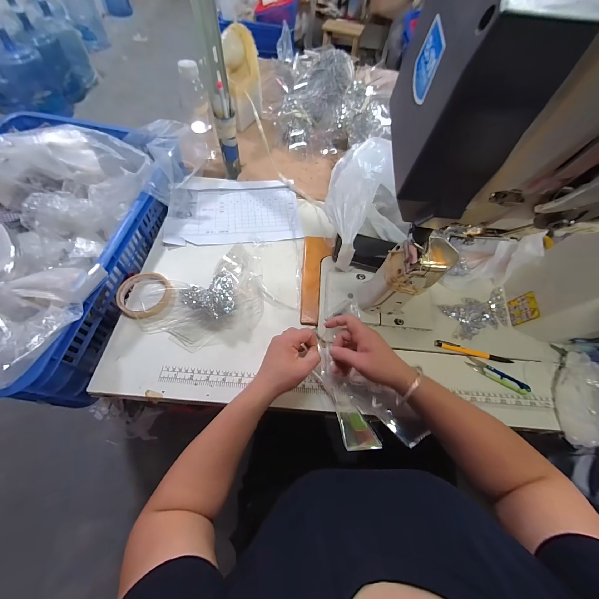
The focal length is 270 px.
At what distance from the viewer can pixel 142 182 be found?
52.4cm

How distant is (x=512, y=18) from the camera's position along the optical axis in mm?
122

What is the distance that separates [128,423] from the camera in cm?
85.3

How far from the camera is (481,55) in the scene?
0.437 feet

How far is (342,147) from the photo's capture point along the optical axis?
0.771 metres

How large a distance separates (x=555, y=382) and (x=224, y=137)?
79.1 cm

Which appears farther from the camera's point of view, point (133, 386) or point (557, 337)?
point (557, 337)

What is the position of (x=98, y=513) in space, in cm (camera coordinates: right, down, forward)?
(-73.6, 78.1, 98.0)

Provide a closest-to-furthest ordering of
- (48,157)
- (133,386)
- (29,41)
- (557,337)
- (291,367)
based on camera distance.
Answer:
(291,367) < (133,386) < (557,337) < (48,157) < (29,41)

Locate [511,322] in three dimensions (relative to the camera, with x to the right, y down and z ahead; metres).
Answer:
(0.400, 0.043, 0.506)

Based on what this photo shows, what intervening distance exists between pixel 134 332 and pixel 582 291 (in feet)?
2.360

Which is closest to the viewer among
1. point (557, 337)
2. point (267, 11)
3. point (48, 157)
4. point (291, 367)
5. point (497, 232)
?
point (497, 232)

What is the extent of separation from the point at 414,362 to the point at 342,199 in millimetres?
378

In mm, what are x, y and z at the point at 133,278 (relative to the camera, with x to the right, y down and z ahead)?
(-312, -39, 506)

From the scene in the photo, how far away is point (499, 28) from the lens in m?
0.125

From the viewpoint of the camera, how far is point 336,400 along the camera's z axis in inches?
16.62

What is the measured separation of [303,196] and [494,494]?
634 mm

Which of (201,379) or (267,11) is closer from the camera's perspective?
(201,379)

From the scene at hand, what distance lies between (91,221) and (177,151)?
23.9 cm

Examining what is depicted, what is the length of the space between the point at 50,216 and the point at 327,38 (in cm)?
250.0

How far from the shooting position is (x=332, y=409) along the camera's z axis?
0.417 meters

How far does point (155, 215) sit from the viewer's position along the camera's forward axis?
60.1cm
